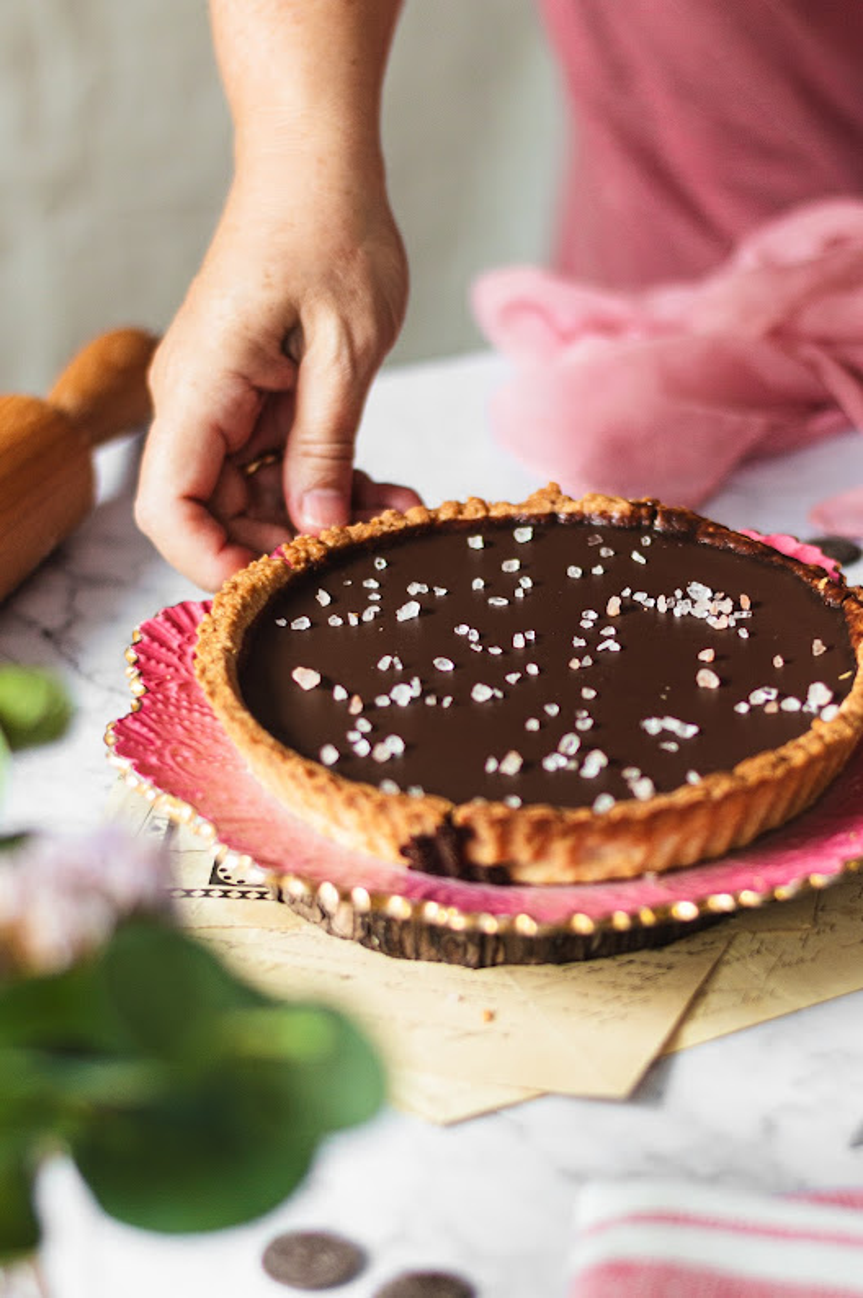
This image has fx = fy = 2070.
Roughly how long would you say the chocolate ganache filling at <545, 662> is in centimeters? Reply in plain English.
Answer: 22.2 cm.
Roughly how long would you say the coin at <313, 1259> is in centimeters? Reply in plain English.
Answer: 3.1 cm.
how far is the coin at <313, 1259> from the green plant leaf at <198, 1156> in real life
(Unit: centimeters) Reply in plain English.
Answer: About 16.7 cm.
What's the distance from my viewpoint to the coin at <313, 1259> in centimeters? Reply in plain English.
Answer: Somewhere near 61.8 cm.
